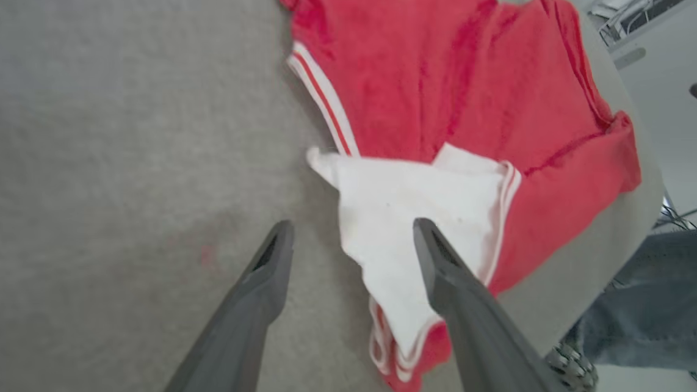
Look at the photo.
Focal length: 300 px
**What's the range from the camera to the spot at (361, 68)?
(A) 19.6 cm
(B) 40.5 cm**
A

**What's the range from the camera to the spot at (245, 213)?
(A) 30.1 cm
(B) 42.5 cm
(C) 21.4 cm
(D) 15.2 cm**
D

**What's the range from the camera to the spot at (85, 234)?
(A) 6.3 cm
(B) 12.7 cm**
B

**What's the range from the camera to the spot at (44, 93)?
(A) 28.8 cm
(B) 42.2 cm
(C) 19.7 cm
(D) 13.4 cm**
D

